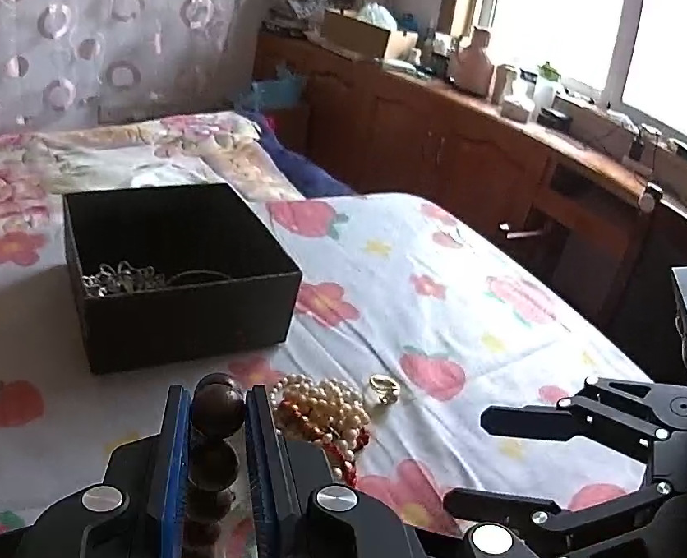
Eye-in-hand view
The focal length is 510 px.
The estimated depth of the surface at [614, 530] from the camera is 7 inches.
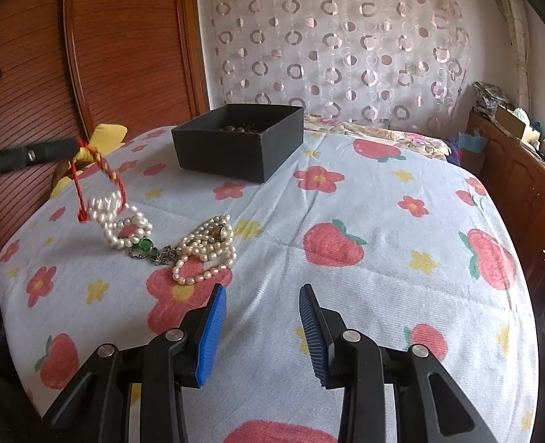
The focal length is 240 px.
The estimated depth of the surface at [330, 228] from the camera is 8 inches.
